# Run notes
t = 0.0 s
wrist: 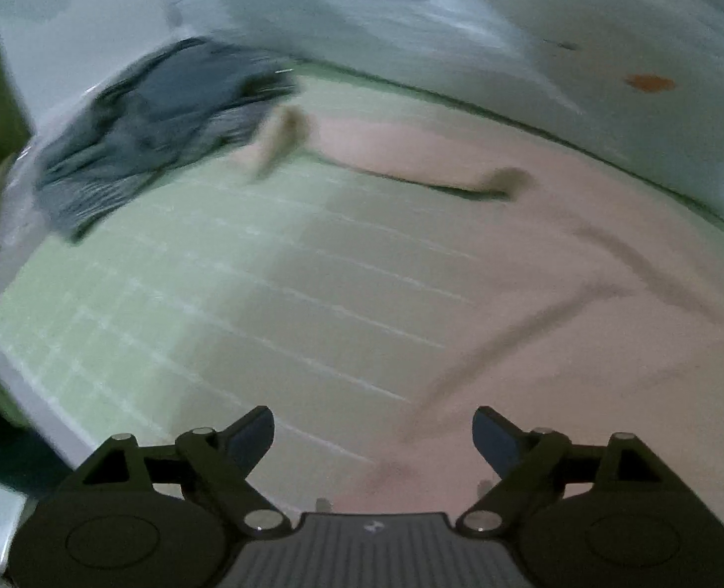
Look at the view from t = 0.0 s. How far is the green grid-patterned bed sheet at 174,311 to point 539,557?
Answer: 29.7cm
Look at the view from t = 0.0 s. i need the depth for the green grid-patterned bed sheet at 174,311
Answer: 27.5cm
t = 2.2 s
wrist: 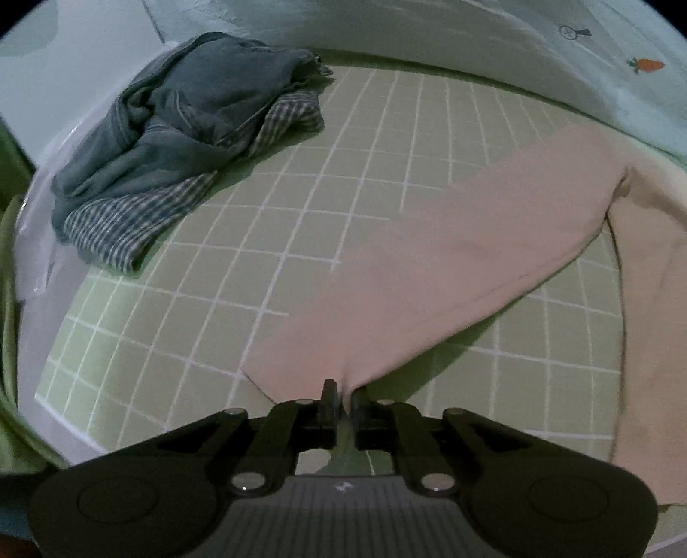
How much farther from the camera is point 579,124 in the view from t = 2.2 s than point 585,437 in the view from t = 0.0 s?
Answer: 10.9cm
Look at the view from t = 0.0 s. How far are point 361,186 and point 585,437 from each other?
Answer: 30.3cm
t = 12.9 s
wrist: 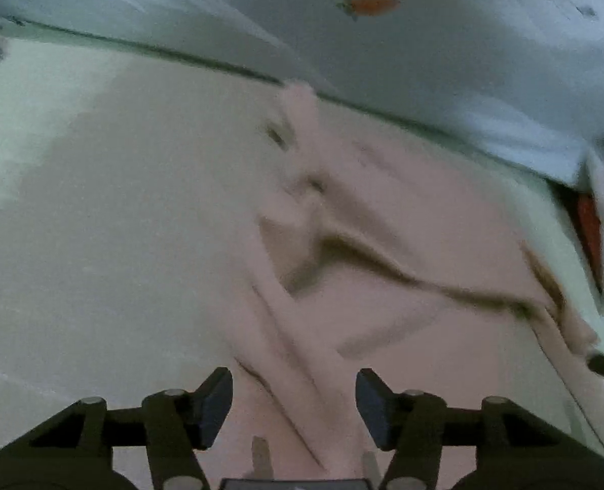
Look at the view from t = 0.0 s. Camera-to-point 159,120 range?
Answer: 36.6cm
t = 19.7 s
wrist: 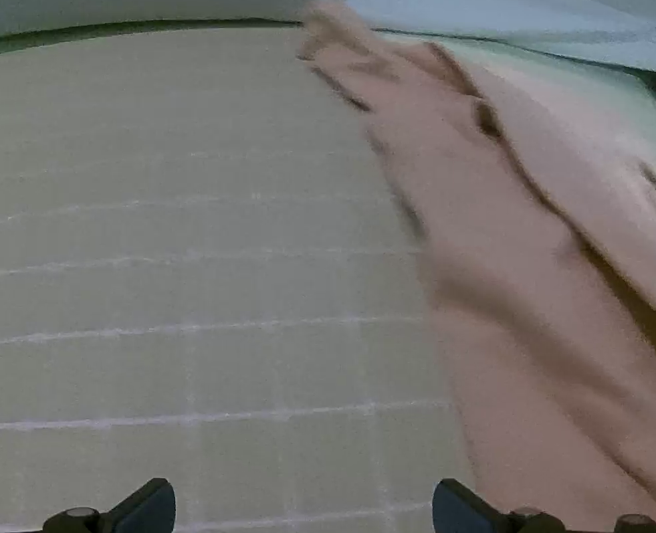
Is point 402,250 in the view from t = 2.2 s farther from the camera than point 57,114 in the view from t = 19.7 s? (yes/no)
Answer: No
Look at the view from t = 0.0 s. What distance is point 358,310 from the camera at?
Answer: 27.7cm
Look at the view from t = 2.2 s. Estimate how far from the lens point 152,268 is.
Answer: 23.6cm
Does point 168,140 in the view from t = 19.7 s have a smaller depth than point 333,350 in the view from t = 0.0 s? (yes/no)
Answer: No
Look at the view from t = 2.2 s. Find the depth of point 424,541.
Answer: 4.2cm
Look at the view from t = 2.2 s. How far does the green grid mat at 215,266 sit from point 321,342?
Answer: 11.0cm
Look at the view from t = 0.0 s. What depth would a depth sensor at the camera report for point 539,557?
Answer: 4.3cm
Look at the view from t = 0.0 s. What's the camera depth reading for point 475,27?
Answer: 37.4cm
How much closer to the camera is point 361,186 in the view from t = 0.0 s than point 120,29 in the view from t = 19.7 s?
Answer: 11.5cm
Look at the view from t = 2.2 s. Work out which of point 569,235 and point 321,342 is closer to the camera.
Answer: Point 321,342
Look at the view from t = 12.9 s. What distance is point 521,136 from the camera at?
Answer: 53.7cm
